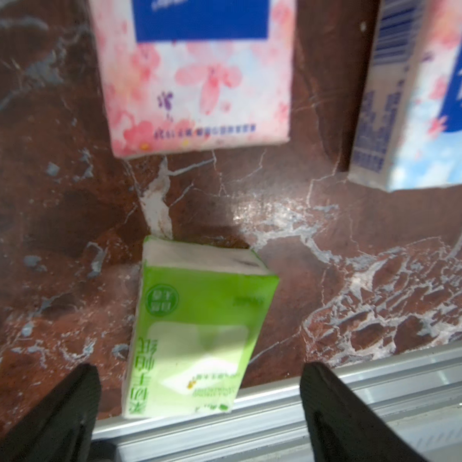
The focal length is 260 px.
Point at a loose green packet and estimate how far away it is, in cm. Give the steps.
Position in the image: (190, 320)
Edges: (134, 326), (255, 343)
Size in pixels = √((255 − 134)² + (343 − 326)²) = 122 px
True size ≈ 4.9 cm
Distance from the camera = focal length × true size ÷ size in pixels = 260 × 4.9 ÷ 122 = 10.4 cm
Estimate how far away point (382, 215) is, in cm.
12.9
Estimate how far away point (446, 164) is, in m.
0.091
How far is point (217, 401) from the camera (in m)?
0.116
